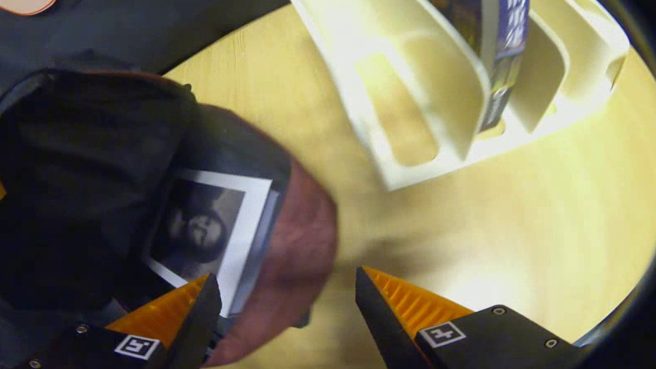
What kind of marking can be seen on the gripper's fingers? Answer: Each finger has a square black-and-white marker that looks like a fiducial tag.
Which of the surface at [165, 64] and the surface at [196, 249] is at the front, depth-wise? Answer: surface at [196, 249]
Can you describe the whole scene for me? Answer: A gripper with orange-lined fingers is over a light wooden table. On one side is a dark and reddish fabric bag with a white-bordered photo print on it, and on the other is a cream rack with upright slots holding something boxy or book-like. The view is a bit blurry.
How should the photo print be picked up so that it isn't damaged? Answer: Grip it lightly by its white border, without bending it or rubbing the picture.
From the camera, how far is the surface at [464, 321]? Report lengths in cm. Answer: 7.9
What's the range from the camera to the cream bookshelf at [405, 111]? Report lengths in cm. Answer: 28.2
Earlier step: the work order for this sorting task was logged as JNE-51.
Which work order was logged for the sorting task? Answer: JNE-51
